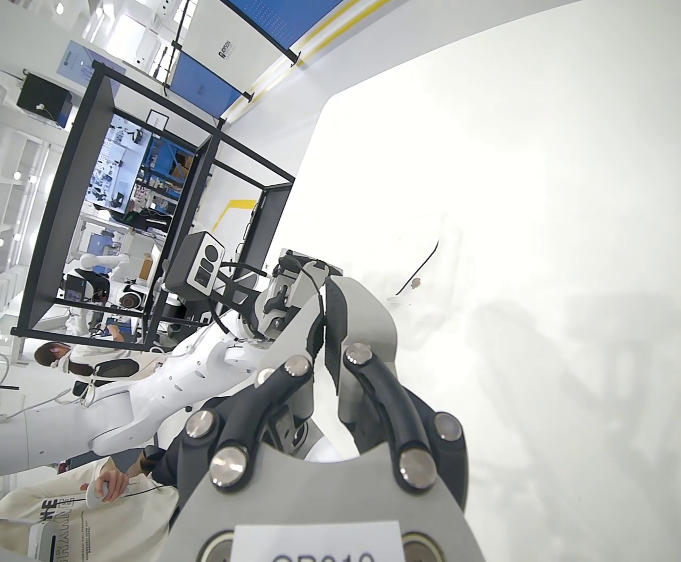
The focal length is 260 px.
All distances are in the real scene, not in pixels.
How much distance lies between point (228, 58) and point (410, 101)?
3745mm

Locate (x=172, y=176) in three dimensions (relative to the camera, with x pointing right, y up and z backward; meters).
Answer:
(-2.242, 1.425, -3.539)

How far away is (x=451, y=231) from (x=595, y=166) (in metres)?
0.138

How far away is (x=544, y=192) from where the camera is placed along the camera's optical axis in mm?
231

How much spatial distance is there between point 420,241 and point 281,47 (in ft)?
10.790

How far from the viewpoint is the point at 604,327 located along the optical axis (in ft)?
0.581

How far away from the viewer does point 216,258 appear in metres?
0.270

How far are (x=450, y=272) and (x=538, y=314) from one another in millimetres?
91

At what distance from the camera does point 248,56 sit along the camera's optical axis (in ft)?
9.373

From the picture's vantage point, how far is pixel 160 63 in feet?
11.872

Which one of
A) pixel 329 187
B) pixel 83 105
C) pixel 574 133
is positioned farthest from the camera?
pixel 83 105

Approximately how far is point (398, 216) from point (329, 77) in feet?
7.607

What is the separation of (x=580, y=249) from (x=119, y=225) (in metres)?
4.499

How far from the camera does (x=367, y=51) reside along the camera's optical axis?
1.759 meters

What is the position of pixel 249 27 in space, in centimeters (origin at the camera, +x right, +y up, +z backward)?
(-84.6, 260.7, -247.9)

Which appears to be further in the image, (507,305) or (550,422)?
(507,305)

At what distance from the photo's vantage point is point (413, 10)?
1.507m

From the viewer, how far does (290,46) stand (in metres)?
2.518

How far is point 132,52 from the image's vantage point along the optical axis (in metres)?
3.458

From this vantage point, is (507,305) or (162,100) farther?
(162,100)

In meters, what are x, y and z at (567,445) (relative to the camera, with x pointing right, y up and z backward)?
(0.178, -0.125, -0.175)

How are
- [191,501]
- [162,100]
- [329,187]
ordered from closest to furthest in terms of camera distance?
[191,501] < [329,187] < [162,100]

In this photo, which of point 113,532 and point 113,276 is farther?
point 113,276
